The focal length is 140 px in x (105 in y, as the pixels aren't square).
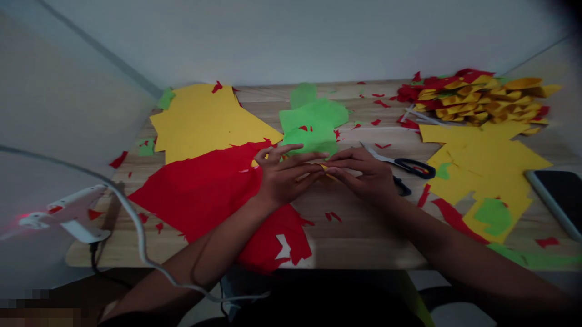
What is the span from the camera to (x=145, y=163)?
13.57 inches

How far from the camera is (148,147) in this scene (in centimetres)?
35.8

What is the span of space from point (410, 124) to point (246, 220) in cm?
45.5

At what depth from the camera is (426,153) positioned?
0.31 m

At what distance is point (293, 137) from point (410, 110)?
1.049 ft

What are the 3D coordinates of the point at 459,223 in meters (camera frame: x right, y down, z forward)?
(0.292, 0.142, 0.246)

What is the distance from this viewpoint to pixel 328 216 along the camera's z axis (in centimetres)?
26.4

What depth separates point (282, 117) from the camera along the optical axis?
0.34 metres

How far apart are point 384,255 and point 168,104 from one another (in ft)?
2.28

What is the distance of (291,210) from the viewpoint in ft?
0.89

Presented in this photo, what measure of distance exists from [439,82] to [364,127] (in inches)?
10.48

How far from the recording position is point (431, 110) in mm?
357

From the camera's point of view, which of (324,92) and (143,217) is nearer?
(143,217)

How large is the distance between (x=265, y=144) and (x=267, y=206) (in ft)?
0.62

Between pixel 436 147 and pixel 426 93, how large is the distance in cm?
19.4

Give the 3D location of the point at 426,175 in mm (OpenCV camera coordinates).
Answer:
(276, 38, 288)

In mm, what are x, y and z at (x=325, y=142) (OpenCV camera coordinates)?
(78, -56, 318)

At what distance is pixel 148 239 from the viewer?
10.48 inches

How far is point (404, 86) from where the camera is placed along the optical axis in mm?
394
